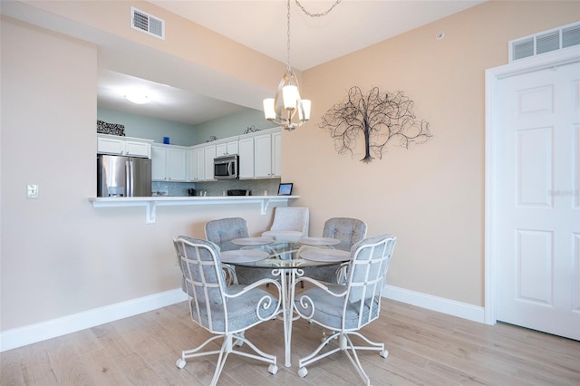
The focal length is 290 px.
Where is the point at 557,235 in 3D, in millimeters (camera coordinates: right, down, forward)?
(2178, 343, 2352)

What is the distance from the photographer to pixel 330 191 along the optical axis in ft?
12.5

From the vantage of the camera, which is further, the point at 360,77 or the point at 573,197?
the point at 360,77

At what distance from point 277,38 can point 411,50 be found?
1459mm

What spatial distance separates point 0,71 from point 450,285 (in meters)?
4.20

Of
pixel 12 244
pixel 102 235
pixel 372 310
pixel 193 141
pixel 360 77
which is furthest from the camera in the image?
pixel 193 141

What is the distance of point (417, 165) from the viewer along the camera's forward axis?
3035mm

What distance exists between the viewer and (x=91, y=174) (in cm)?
255

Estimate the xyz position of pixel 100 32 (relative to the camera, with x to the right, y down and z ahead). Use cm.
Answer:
(-156, -132, 238)

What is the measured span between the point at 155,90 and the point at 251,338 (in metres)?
4.17

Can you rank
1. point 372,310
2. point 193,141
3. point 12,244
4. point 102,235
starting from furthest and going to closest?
point 193,141
point 102,235
point 12,244
point 372,310

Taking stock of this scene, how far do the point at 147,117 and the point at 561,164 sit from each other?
6.84 metres

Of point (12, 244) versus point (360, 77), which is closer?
point (12, 244)

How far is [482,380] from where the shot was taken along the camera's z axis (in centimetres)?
181

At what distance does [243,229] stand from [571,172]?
9.34 feet

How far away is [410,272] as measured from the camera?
10.2 feet

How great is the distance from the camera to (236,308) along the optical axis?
176 cm

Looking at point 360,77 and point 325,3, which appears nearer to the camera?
point 325,3

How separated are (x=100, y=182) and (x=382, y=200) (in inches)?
152

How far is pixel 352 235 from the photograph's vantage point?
2727 millimetres

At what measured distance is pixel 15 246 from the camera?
2201 millimetres

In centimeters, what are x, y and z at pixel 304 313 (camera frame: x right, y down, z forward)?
(9, 78, 187)

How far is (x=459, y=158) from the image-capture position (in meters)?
2.77
